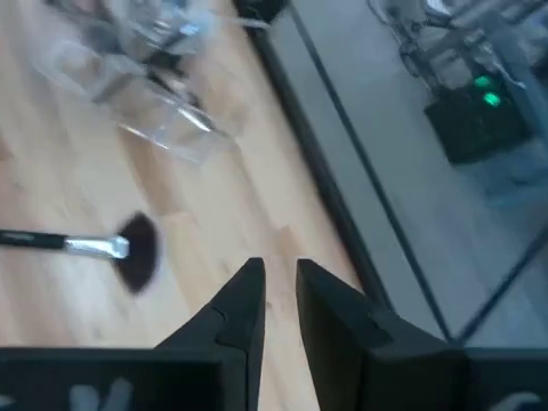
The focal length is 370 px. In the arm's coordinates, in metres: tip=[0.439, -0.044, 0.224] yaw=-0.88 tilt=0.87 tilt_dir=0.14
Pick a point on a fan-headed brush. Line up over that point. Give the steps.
Fan-headed brush: at (67, 242)
Where the gripper would land: (101, 314)
Error right in the image: about -0.034 m
Error up in the image: about 0.053 m
Image right, in the arm's axes = (cos(yaw), sin(yaw)) = (cos(-0.88), sin(-0.88)) = (0.637, -0.771)
Image up, in the arm's axes = (-sin(yaw), cos(yaw)) = (0.771, 0.637)
Move = error right * image right + error up * image up = -0.034 * (0.637, -0.771) + 0.053 * (0.771, 0.637) = (0.019, 0.060) m
New position = tip + move = (0.439, -0.044) + (0.019, 0.060) = (0.458, 0.016) m
Length of the move = sqrt(0.019^2 + 0.060^2) = 0.063 m
Already lined up (within 0.02 m)? 0.063 >= 0.02, so no
